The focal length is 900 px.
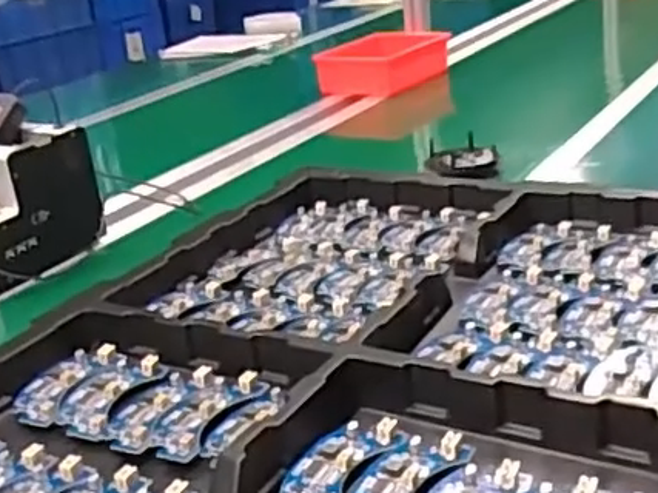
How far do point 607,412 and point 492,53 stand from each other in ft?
7.975

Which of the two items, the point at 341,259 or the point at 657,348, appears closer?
the point at 657,348

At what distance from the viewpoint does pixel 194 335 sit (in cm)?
45.4

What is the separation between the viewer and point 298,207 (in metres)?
0.635

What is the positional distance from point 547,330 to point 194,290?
20.5cm

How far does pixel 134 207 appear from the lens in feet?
3.621

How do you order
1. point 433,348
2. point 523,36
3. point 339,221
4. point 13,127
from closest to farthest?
point 433,348 < point 339,221 < point 13,127 < point 523,36

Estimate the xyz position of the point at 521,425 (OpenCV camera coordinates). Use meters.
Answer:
(0.079, 0.073, 0.369)

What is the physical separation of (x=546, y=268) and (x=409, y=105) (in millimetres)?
1282

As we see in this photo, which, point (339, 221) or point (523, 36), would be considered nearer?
point (339, 221)

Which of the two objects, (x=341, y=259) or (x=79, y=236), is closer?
(x=341, y=259)

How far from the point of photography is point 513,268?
508 mm

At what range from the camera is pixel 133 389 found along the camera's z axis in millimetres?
434

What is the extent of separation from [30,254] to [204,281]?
1.581 feet

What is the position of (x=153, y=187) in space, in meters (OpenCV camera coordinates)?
(-0.234, -0.079, 1.196)

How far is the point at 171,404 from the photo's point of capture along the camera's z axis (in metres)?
0.414

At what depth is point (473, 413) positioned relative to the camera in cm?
37.8

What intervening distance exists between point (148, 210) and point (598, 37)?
1.982 m

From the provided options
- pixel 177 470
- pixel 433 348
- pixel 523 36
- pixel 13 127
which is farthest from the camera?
pixel 523 36

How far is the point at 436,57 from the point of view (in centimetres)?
167.2

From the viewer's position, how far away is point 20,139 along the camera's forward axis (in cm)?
100.1

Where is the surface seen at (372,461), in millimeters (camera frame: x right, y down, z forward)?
(17, 86, 359)

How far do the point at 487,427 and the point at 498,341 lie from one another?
0.067m
